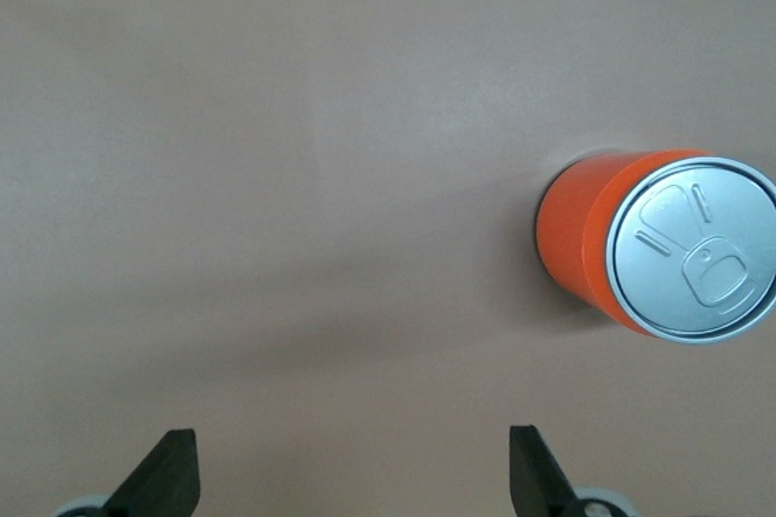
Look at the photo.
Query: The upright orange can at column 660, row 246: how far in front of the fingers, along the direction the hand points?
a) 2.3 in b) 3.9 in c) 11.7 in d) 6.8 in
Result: c) 11.7 in
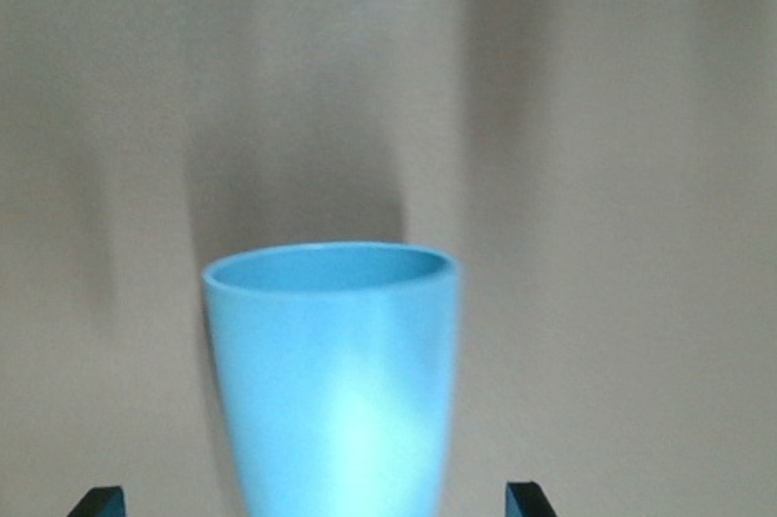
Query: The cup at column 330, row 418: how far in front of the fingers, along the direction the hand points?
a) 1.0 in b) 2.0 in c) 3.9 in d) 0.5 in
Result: a) 1.0 in
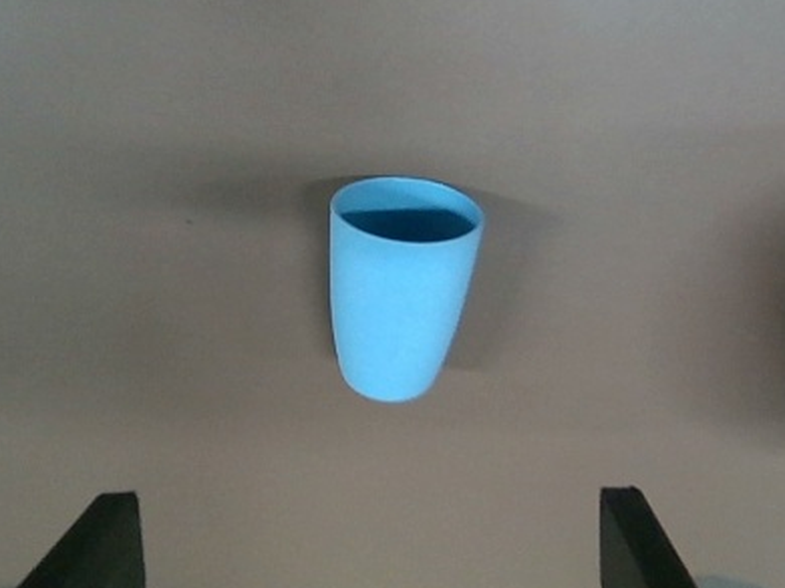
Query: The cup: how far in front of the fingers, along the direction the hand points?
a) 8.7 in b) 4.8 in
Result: a) 8.7 in
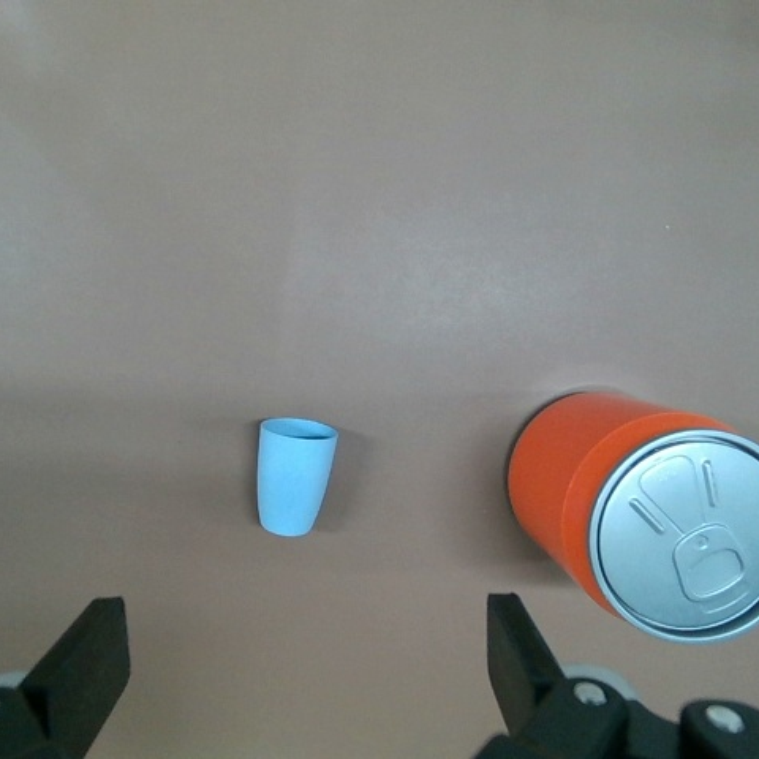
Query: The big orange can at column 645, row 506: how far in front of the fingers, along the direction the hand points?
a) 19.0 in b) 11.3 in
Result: b) 11.3 in
